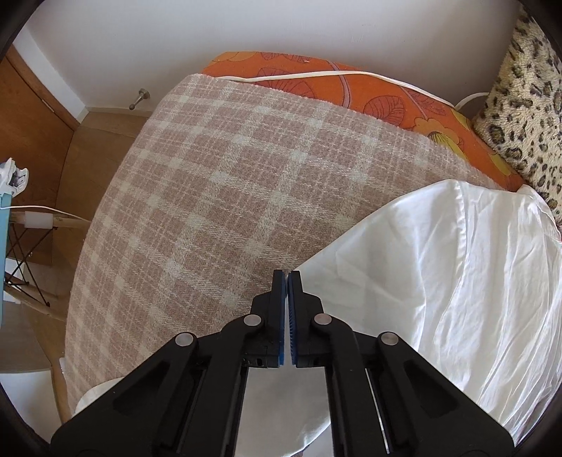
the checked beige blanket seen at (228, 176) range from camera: 6 inches
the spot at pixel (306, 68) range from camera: 8 inches
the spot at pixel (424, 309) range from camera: 4 inches
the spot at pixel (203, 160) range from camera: 7 inches
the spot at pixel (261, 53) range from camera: 9 inches
